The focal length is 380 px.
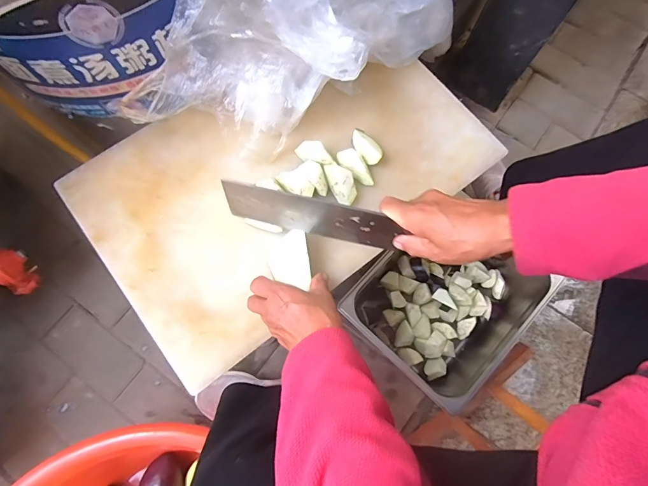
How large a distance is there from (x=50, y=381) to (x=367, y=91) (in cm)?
81.3

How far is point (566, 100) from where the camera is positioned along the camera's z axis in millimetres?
940

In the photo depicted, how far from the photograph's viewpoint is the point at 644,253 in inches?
11.01

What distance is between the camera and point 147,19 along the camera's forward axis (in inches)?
17.65

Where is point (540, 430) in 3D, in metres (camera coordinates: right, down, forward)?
(0.364, 0.315, 0.633)

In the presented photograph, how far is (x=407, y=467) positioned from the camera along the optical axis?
290mm

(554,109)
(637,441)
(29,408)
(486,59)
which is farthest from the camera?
(554,109)

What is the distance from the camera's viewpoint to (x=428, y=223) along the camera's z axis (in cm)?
35.4

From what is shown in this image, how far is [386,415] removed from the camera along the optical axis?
333 mm

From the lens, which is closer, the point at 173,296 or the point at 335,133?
the point at 173,296

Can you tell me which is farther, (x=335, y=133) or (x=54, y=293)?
(x=54, y=293)

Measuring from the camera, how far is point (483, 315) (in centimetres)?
76.5

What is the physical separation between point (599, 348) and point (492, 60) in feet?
2.172

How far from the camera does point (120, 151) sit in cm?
54.6

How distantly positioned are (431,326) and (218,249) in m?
0.470

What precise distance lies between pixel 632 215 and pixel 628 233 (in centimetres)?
1.4

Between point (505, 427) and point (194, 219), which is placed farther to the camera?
point (505, 427)

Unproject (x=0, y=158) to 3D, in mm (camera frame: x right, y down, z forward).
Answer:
(-798, -209, 928)

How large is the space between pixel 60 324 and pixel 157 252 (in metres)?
0.450

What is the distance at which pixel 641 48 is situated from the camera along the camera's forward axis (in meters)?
1.014

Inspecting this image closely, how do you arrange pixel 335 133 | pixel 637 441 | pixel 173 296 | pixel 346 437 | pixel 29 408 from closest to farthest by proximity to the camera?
1. pixel 637 441
2. pixel 346 437
3. pixel 173 296
4. pixel 335 133
5. pixel 29 408

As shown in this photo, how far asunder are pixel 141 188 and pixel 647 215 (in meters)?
0.559

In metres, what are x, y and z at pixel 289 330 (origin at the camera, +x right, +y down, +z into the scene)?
(-0.037, 0.096, 0.413)
